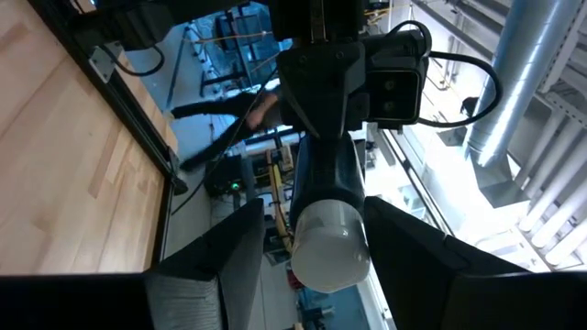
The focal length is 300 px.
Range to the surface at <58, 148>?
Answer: 43.6 centimetres from the camera.
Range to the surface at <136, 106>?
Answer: 65.7 centimetres from the camera.
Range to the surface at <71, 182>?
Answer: 44.6 centimetres from the camera.
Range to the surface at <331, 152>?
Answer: 14.9 centimetres from the camera.
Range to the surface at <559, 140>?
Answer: 202.4 centimetres from the camera.
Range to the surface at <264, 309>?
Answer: 349.1 centimetres from the camera.
